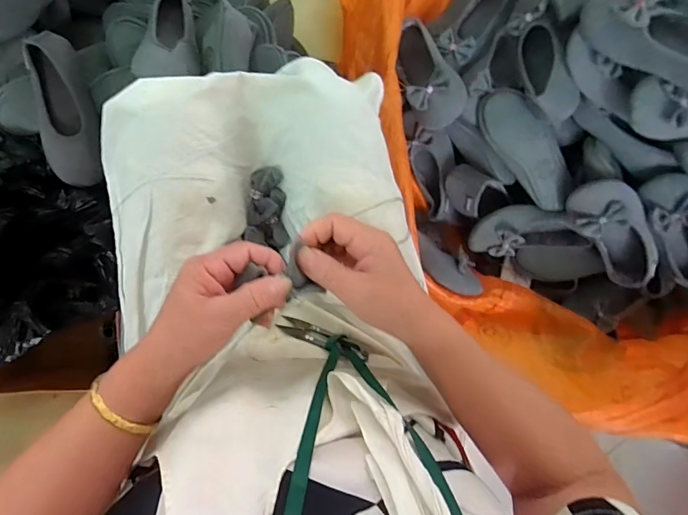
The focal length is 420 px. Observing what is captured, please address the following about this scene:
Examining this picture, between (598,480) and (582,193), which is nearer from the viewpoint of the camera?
(598,480)

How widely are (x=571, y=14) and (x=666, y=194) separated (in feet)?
1.125

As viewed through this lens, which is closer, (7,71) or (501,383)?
(501,383)

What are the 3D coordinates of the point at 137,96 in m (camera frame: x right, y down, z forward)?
(-0.221, -0.172, 0.416)

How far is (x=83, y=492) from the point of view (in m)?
0.299

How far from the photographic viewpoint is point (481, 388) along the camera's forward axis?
34.9cm

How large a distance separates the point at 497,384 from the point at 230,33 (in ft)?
1.864

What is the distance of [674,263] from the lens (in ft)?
2.701

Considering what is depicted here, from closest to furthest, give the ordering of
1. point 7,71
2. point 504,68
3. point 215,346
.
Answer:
point 215,346, point 7,71, point 504,68

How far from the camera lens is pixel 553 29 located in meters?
0.696

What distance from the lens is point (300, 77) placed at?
0.454 meters

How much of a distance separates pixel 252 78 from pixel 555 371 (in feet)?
2.517

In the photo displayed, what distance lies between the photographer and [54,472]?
291mm

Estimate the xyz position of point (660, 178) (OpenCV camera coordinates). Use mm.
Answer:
(536, -138, 758)

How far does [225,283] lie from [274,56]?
438 mm

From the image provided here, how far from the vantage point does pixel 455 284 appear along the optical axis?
0.789 meters

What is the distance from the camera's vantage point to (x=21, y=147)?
624 millimetres

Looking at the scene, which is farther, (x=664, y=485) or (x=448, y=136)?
(x=664, y=485)

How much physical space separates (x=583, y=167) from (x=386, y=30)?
0.427 metres

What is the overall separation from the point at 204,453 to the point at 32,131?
0.667 m

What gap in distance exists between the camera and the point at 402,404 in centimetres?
37.0

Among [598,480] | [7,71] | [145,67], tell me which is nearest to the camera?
[598,480]

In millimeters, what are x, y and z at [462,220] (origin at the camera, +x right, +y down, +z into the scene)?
(230, -77, 850)
